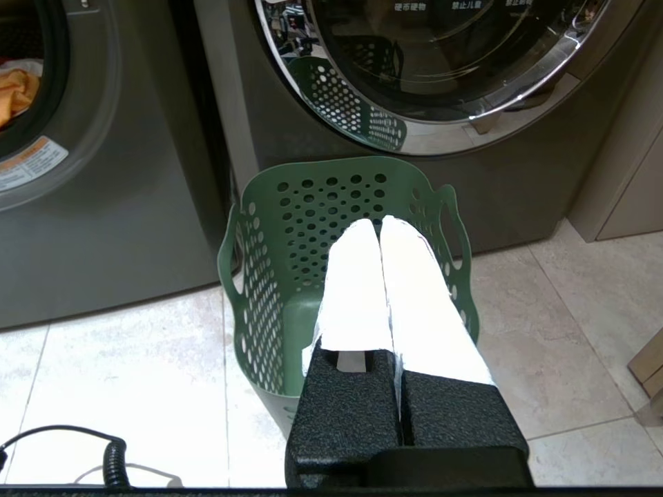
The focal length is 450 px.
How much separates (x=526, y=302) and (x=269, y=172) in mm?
561

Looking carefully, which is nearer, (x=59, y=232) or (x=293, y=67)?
(x=293, y=67)

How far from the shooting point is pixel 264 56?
572 mm

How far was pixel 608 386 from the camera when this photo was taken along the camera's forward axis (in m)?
0.755

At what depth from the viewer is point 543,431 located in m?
0.704

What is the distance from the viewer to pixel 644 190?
2.841 ft

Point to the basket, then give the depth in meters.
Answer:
(284, 228), 0.759 meters

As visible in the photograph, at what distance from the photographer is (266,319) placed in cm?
71.0

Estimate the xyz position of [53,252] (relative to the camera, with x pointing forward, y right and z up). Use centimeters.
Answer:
(74.2, -45.5, -0.6)

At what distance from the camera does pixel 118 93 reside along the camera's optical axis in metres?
0.595

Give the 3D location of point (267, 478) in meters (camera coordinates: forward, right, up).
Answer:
(0.670, -0.095, -0.344)

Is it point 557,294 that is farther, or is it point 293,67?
point 557,294

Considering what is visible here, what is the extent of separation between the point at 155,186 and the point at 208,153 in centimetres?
9.7

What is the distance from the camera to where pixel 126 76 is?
58.1cm

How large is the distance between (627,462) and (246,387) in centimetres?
61.7

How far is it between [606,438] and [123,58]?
2.940ft

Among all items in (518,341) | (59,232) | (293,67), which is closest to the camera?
(293,67)

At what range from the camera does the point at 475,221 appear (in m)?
0.861
